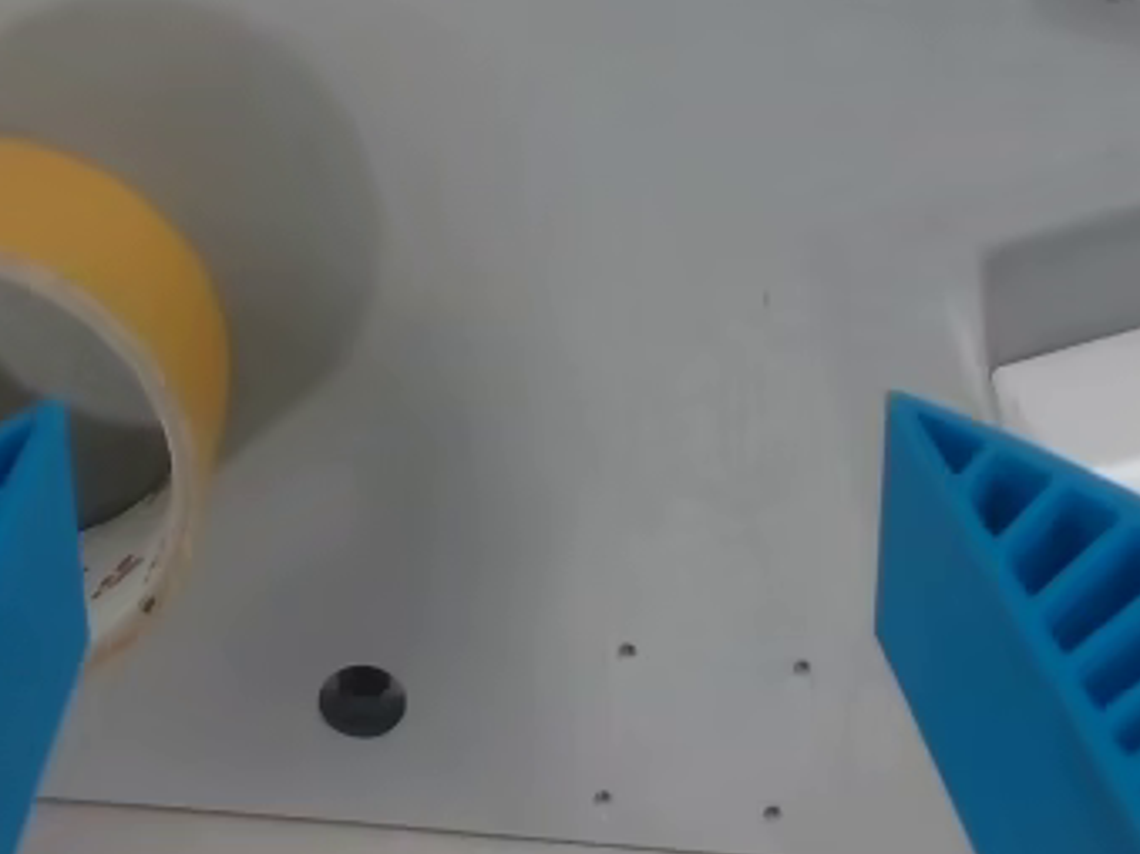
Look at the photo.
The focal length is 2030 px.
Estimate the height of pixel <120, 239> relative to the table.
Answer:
2.2 centimeters
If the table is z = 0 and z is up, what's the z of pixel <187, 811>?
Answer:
0.0 centimeters
